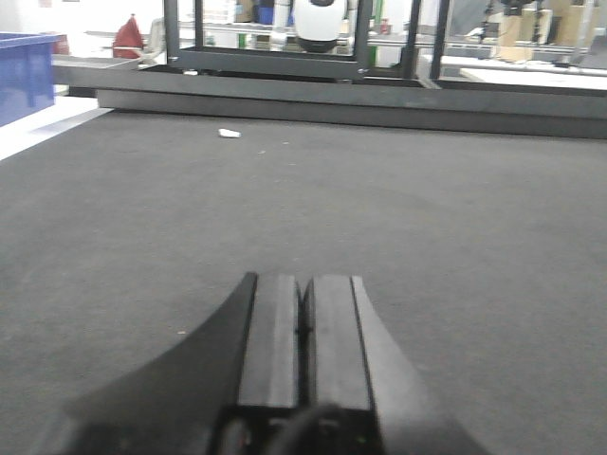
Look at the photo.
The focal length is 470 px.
The blue bin at pixel (24, 76) from the point at (364, 235), distance, in m? Format: JSON
Answer: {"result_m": 0.783}
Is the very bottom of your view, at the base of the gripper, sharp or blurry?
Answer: It is blurry, with dark, out-of-focus shapes.
depth from camera for the blue bin at pixel (24, 76)
Answer in m. Format: JSON
Answer: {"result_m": 0.915}
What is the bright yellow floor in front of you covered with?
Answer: The floor isn't bright yellow; it's a plain dark grey surface with a few small specks on it.
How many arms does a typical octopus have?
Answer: Eight
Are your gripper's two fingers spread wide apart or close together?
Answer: They are close together, with only a thin gap between them.
